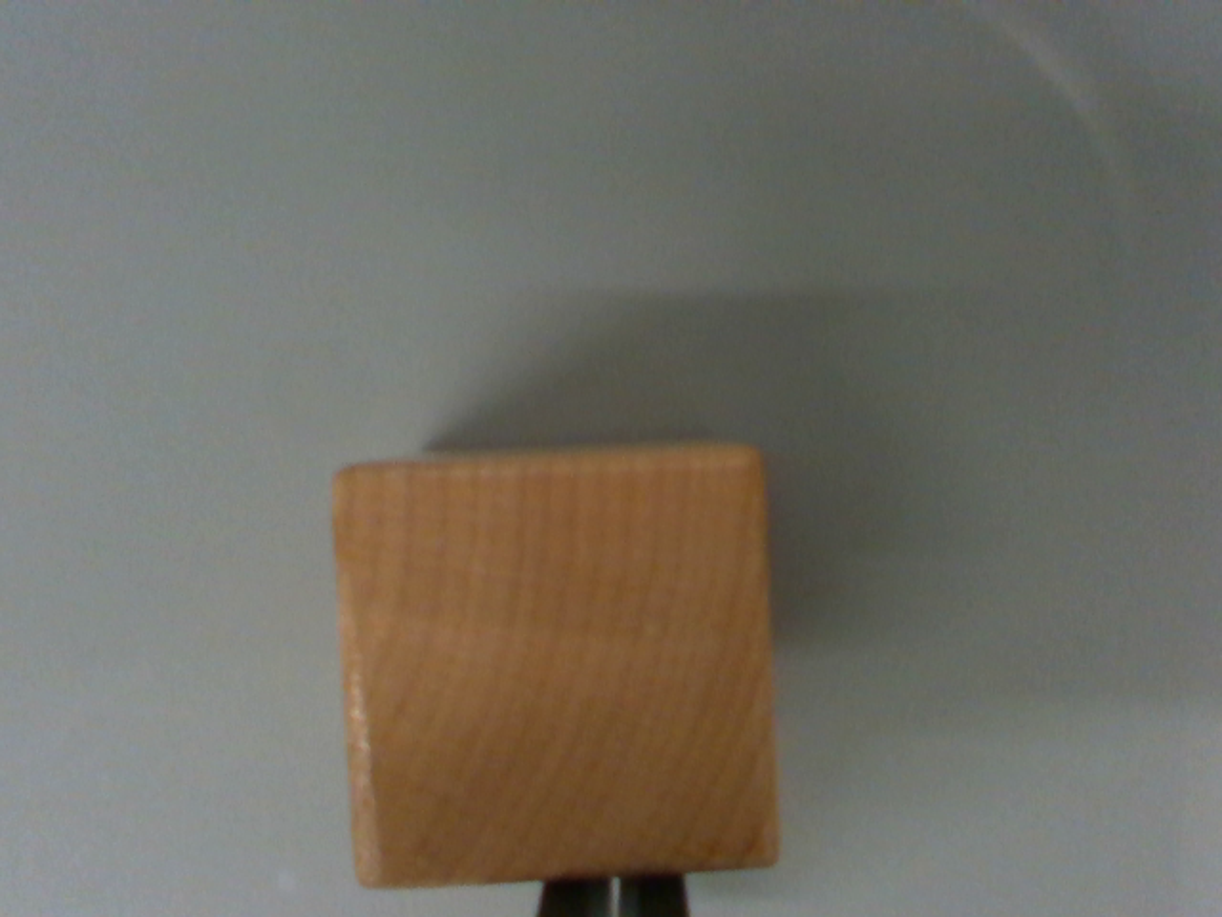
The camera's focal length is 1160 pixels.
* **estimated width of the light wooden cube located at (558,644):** 4 cm
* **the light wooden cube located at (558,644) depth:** 12 cm
